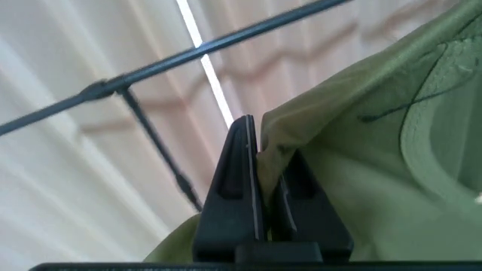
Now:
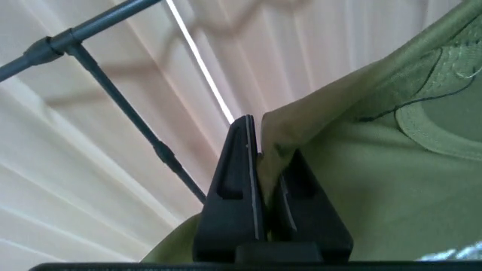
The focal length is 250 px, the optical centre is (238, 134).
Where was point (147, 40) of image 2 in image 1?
[177, 81]
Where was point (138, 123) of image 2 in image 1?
[165, 156]
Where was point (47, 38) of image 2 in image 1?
[102, 82]
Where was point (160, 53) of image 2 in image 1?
[188, 94]
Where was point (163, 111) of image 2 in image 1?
[183, 143]
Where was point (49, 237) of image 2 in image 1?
[54, 256]
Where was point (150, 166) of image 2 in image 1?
[163, 194]
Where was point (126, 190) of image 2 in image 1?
[136, 215]
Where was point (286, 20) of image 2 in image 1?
[302, 71]
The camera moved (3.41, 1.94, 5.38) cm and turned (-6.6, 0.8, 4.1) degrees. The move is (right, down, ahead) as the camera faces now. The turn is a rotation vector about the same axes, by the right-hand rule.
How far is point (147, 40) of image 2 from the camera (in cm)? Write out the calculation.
In image 1: (177, 81)
Lens distortion: small
With the camera's turn undone = (177, 81) rotated by (6.6, -0.8, -4.1) degrees = (167, 55)
Shift in x = 167 − 147 = 20 px
Pixels from centre = 167 − 238 = -71 px
Depth = (focal length × move right − pixels from centre × move ahead) ÷ shift = (250 × 3.41 − (-71) × 5.38) ÷ 20 = (852.5 − (-381.98)) ÷ 20 = 1234.48 ÷ 20 = 61.7 cm
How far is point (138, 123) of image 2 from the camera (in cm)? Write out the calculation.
In image 1: (165, 156)
Lens distortion: small
With the camera's turn undone = (165, 156) rotated by (6.6, -0.8, -4.1) degrees = (162, 132)
Shift in x = 162 − 138 = 24 px
Pixels from centre = 162 − 238 = -76 px
Depth = (focal length × move right − pixels from centre × move ahead) ÷ shift = (250 × 3.41 − (-76) × 5.38) ÷ 24 = (852.5 − (-408.88)) ÷ 24 = 1261.38 ÷ 24 = 52.6 cm
